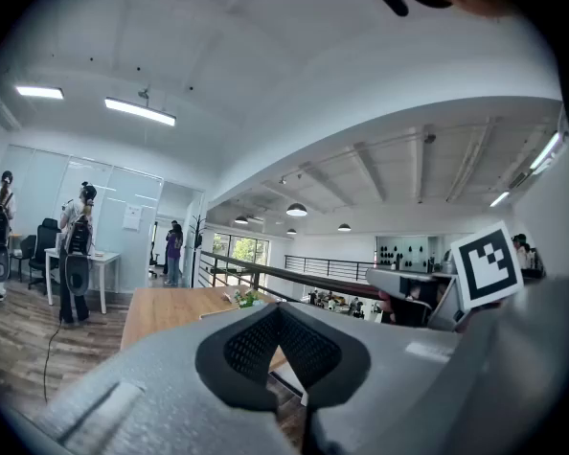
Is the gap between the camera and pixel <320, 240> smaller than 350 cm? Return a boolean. False
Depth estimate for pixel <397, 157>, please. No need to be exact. 303 cm
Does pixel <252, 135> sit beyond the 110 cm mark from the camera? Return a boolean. True
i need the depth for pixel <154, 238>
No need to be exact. 437 cm
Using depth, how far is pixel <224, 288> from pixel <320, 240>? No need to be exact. 670 cm
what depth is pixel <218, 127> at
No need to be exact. 256 cm
